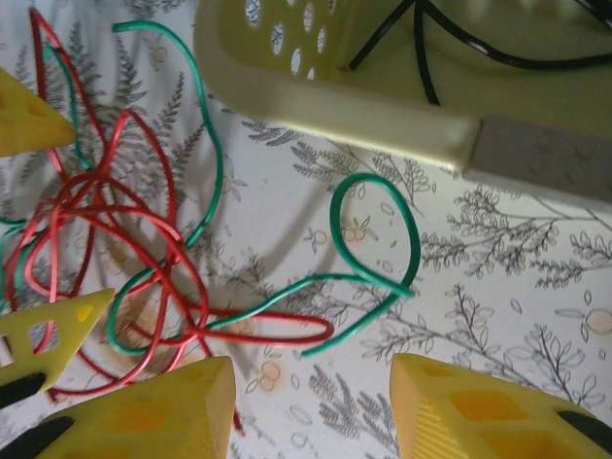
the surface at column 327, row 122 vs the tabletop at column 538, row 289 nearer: the surface at column 327, row 122
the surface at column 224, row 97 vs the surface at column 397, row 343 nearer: the surface at column 224, row 97
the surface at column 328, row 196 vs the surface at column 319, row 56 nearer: the surface at column 319, row 56
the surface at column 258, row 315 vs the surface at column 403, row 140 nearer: the surface at column 403, row 140
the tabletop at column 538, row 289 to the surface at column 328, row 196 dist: 0.088 metres
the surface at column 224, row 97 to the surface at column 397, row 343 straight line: 0.118 metres
